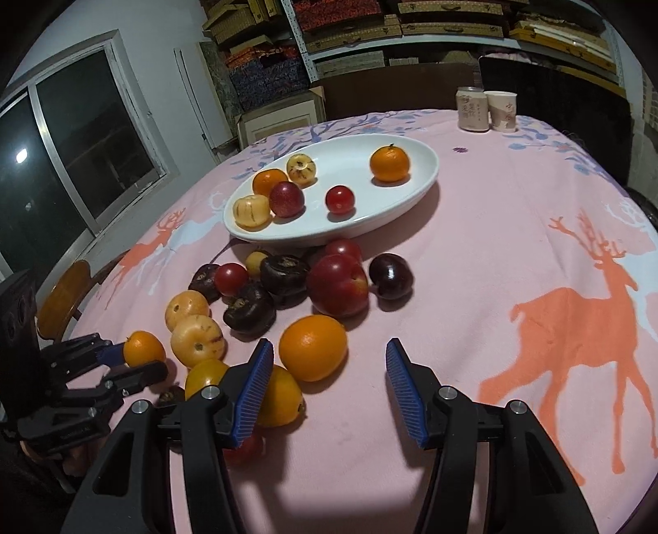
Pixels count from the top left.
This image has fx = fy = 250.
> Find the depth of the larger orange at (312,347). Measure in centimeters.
12.8
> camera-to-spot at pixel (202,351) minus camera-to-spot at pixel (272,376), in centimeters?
3.8
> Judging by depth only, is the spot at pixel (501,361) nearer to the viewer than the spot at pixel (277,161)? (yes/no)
Yes.
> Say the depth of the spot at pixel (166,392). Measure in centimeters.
13.6
